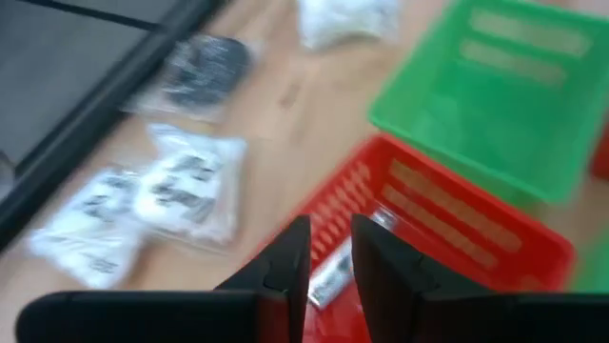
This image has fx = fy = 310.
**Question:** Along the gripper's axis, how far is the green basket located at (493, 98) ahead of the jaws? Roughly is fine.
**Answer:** Approximately 16 centimeters.

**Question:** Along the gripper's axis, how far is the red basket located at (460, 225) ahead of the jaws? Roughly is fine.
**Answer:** Approximately 6 centimeters.

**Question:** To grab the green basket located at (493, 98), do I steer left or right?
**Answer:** Looks like right.

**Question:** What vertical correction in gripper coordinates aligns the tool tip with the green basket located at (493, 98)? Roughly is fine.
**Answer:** Move the gripper 3 centimeters up.

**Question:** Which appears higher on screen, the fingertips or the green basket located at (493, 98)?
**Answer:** In the picture, the green basket located at (493, 98) appears higher than the fingertips.

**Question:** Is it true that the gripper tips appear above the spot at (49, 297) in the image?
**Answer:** Yes.

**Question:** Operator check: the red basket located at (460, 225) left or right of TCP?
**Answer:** Confirmed: right.

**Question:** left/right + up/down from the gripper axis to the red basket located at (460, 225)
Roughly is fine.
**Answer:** It's 8 centimeters right and 3 centimeters down in the gripper's frame.

